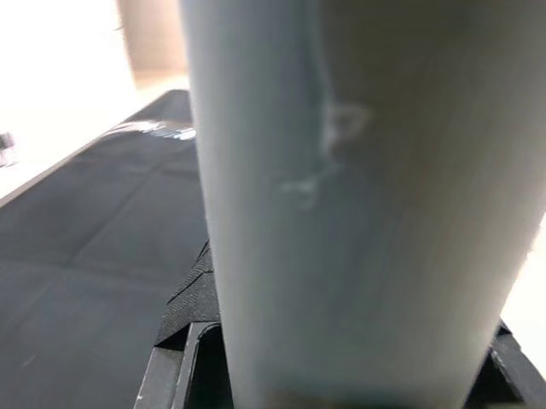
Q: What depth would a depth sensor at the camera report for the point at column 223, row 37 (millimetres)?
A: Around 39 mm.
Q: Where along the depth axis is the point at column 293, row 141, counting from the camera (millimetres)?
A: Around 41 mm.
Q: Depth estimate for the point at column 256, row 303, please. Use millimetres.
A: Around 54 mm.
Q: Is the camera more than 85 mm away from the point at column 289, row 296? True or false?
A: False.
